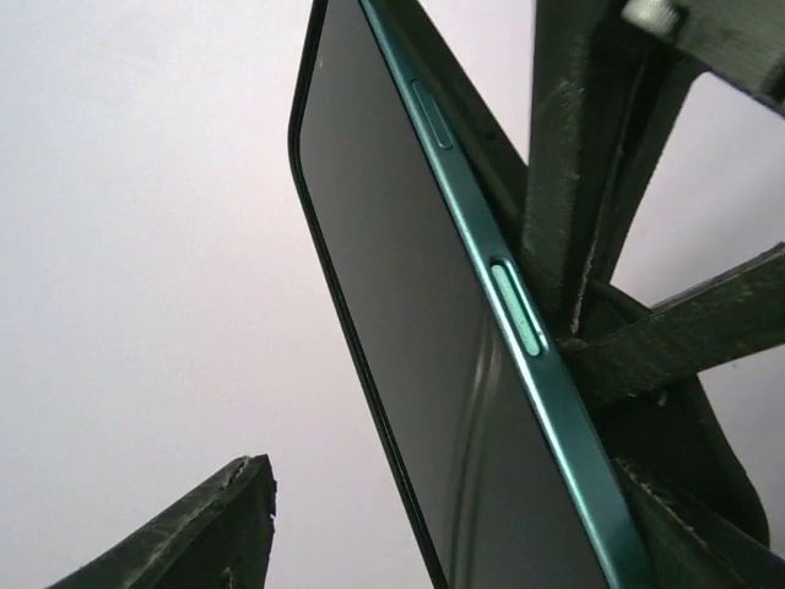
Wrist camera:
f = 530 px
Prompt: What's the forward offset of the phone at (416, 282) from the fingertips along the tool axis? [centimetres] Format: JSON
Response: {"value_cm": 4.1}

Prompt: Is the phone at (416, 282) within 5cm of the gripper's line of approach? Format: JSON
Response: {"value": true}

